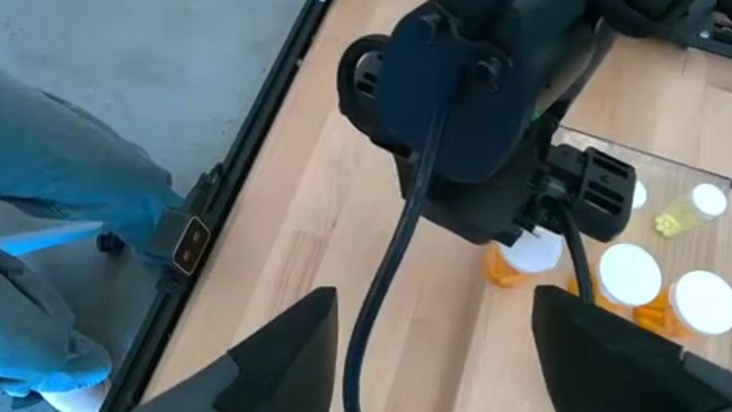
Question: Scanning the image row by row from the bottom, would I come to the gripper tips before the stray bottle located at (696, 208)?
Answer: Yes

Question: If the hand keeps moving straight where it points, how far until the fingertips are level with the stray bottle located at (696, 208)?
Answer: 27.1 cm

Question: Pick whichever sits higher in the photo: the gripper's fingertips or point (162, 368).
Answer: The gripper's fingertips

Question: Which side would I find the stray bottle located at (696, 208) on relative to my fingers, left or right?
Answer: Right

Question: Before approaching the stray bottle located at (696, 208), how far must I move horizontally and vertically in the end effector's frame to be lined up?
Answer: 22.7 cm right and 7.1 cm down

